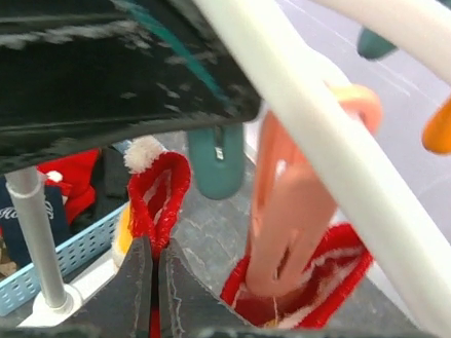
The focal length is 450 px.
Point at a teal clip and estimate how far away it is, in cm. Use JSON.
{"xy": [217, 158], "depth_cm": 11.7}
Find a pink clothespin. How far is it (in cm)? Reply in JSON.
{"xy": [293, 210], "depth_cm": 10.3}
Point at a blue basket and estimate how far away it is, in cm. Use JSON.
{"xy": [5, 295], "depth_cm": 49.4}
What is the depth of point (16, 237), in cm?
52.1
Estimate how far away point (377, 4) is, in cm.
8.7
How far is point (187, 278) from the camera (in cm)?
10.4
